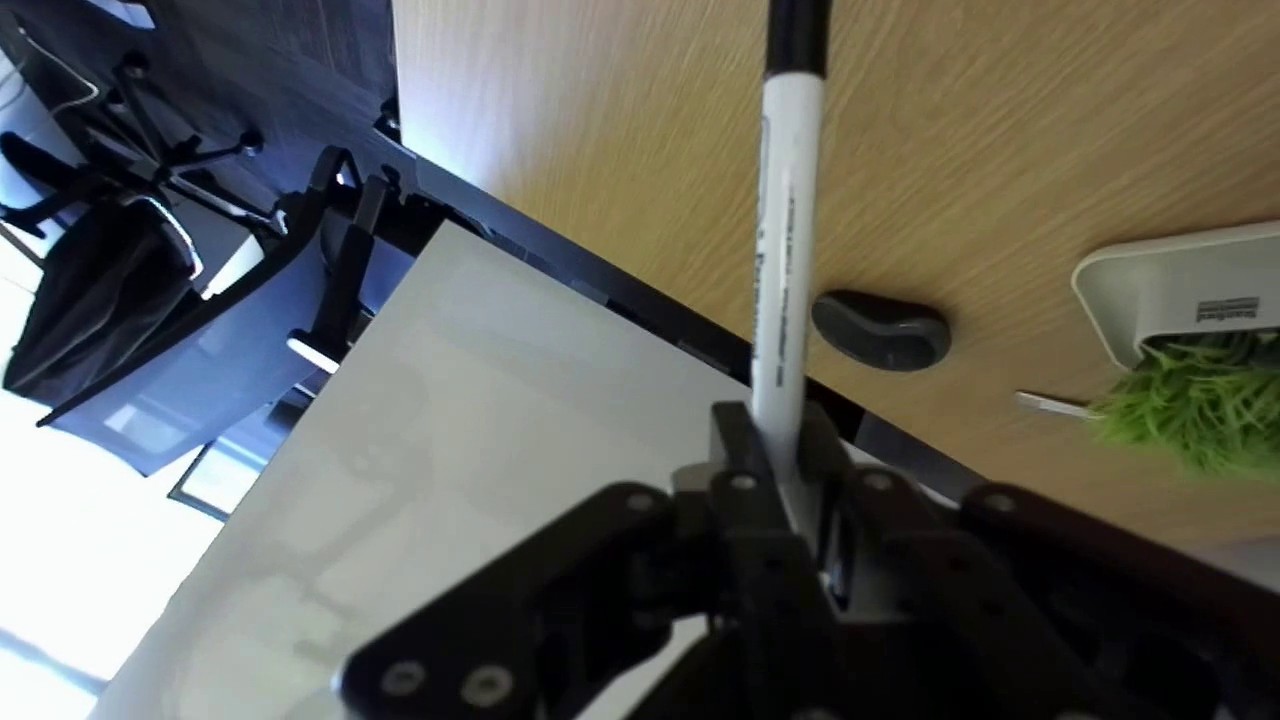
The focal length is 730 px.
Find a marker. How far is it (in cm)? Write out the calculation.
Position in the image: (775, 398)
Edges: (756, 237), (813, 241)
Size in pixels = √((813 − 756)² + (241 − 237)²) = 57 px
Real size ≈ 1.1 cm
Depth = focal length × real size ÷ size in pixels = 730 × 1.1 ÷ 57 = 14.1 cm
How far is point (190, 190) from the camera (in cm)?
292.7
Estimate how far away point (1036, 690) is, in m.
0.074
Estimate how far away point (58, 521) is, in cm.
271.2
